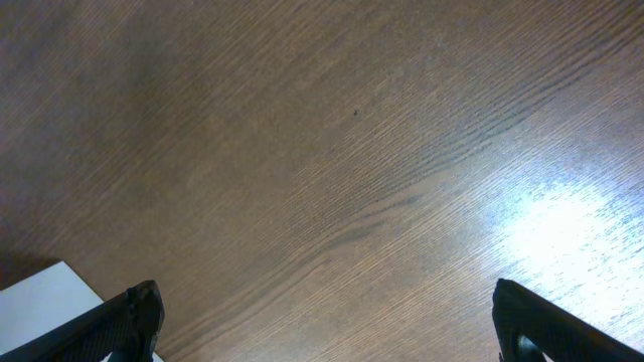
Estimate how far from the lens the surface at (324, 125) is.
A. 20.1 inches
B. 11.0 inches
B. 11.0 inches
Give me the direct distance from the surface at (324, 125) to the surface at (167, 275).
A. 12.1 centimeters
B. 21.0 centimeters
B. 21.0 centimeters
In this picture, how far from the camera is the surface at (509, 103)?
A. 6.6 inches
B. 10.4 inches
B. 10.4 inches
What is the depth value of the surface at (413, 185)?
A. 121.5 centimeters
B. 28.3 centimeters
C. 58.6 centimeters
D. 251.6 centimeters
B. 28.3 centimeters
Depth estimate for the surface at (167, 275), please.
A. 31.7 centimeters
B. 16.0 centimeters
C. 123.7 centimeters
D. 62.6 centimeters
A. 31.7 centimeters
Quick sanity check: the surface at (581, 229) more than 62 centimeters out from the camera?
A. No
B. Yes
A. No
